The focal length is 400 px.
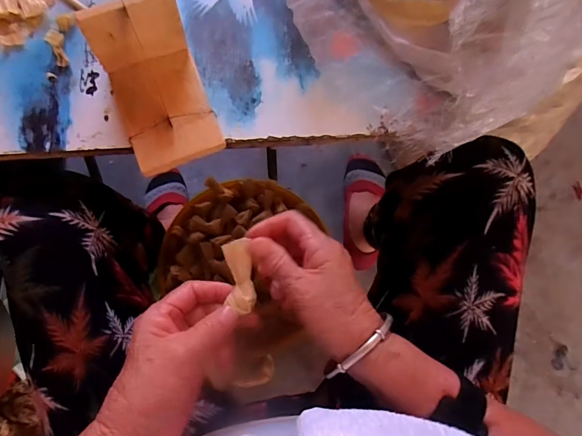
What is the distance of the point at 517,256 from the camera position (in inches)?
14.23

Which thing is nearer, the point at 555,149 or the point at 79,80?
the point at 79,80

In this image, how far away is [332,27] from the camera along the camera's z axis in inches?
14.27

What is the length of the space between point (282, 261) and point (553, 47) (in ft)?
0.78

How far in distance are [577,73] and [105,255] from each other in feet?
1.68

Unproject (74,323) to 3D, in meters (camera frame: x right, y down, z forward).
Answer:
(-0.188, 0.092, 0.330)

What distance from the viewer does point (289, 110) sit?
1.183 feet

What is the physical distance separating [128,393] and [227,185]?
1.224ft

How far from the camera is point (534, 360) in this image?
0.76 metres

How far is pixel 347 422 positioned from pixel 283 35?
330 millimetres

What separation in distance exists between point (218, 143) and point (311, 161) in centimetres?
53.0

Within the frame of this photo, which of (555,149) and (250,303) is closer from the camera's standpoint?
(250,303)

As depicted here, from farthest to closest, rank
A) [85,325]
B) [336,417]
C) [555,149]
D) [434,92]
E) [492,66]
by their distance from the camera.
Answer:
[555,149] > [434,92] > [85,325] > [492,66] > [336,417]

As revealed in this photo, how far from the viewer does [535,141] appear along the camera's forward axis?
612 millimetres

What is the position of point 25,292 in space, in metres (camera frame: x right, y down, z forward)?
(-0.224, 0.063, 0.321)

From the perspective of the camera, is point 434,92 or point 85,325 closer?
point 85,325

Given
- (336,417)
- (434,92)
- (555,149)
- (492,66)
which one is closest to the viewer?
(336,417)

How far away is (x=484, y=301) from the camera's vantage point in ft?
1.15

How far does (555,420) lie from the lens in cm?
76.0

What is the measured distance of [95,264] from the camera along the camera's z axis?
351 millimetres

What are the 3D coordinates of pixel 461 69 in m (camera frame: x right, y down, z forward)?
(0.124, -0.109, 0.309)

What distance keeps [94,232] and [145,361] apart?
15.3 cm

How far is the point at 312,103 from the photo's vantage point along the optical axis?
361mm
